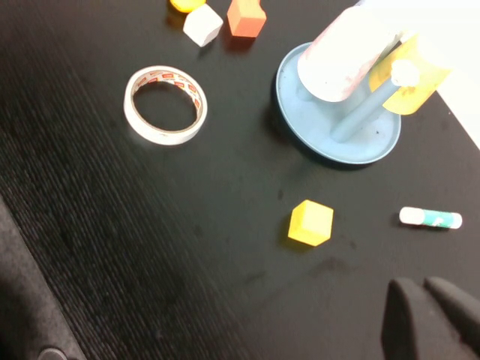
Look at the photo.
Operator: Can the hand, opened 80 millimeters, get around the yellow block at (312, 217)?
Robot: Yes.
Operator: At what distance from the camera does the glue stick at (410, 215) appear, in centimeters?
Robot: 54.1 centimeters.
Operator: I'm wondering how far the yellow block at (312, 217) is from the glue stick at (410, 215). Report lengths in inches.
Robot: Somewhere around 5.6 inches.
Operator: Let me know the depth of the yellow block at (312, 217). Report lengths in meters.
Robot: The yellow block at (312, 217) sits about 0.476 meters away.
